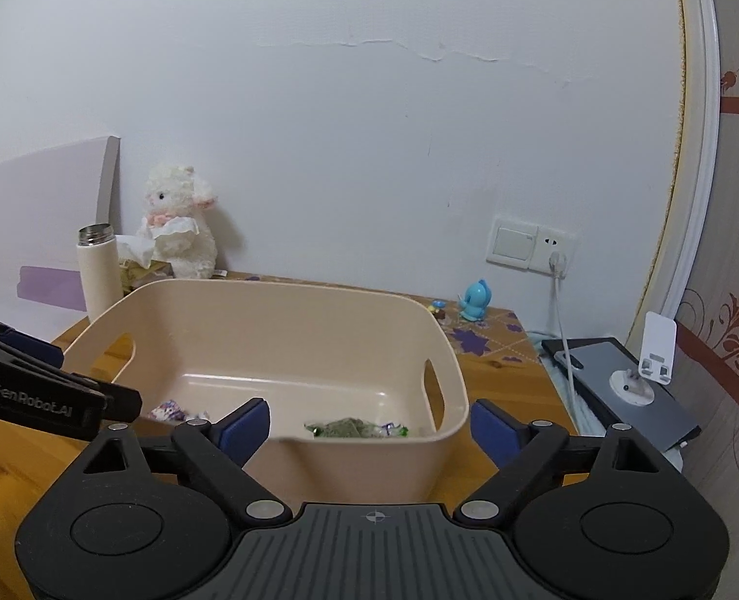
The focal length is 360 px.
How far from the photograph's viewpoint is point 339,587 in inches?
1.49

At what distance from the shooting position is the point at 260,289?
1.138 ft

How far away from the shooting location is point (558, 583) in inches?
1.35

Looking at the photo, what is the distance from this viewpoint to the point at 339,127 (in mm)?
566

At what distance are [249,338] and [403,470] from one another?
0.766 feet

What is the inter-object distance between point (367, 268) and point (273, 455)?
1.681ft

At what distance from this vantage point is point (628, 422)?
1.398ft

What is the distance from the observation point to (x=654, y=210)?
0.555 metres

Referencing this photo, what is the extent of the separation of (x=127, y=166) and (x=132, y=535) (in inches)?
31.66

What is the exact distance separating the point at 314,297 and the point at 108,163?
0.607 meters

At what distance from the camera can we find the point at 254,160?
59.7cm

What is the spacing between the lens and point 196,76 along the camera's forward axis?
0.531 metres

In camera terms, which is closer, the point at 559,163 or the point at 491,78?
the point at 491,78

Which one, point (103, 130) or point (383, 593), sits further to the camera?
point (103, 130)

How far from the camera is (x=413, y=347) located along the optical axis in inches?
13.58

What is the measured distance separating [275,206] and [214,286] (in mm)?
328

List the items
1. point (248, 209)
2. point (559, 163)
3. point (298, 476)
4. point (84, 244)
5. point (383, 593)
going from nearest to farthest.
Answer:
point (383, 593) < point (298, 476) < point (84, 244) < point (559, 163) < point (248, 209)

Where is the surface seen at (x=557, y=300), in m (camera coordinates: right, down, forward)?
(0.369, -0.002, 0.648)

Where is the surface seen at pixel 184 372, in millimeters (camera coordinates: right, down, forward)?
(-208, 79, 365)

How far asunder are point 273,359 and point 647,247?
2.407 feet

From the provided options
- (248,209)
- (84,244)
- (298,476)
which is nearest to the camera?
(298,476)

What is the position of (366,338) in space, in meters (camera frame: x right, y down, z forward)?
(-0.004, 0.039, 0.367)

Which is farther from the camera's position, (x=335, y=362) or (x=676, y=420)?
(x=676, y=420)
